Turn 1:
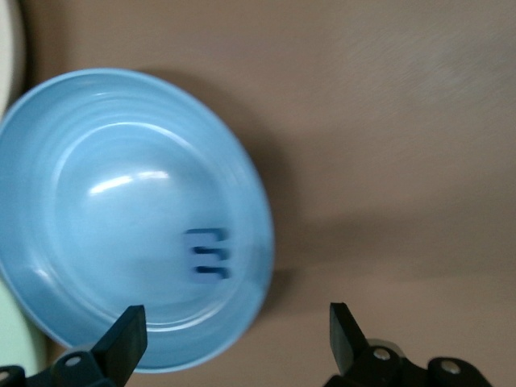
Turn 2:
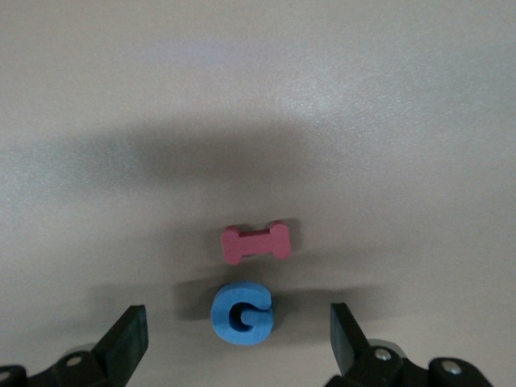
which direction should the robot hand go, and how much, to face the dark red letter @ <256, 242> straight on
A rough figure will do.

9 mm right; 38 mm up.

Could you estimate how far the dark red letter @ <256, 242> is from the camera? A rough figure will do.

Roughly 150 mm.

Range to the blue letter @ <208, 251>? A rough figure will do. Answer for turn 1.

Roughly 204 mm.

